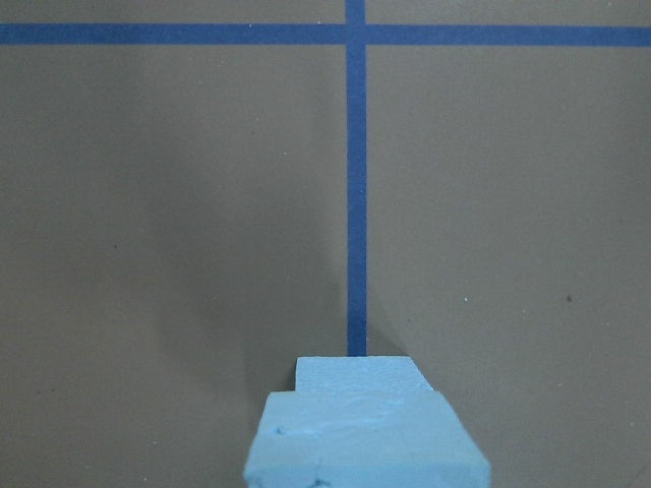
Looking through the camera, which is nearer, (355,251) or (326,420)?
(326,420)

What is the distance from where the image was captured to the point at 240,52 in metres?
0.23

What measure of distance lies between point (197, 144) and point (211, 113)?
0.055ft

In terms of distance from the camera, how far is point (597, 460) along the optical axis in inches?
10.15

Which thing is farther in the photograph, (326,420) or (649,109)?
(649,109)

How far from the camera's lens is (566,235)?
0.25 metres

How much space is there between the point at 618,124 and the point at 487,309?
4.64 inches

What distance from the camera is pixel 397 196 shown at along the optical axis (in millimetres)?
241

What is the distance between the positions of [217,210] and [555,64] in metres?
0.19

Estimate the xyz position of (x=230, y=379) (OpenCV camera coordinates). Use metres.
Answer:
(-0.049, 0.069, 0.244)

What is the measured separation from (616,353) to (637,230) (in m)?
0.07

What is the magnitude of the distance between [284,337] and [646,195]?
204 millimetres

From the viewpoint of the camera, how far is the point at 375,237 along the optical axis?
242 millimetres

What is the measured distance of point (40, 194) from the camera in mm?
232

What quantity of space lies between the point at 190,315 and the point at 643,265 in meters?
0.24

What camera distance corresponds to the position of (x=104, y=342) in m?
0.24

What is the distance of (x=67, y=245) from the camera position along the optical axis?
0.23m

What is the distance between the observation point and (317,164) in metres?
0.24

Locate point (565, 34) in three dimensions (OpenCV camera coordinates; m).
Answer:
(0.122, -0.108, 0.239)

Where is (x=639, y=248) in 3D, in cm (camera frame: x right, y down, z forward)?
(16.7, 0.1, 25.0)

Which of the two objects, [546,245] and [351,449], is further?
[546,245]
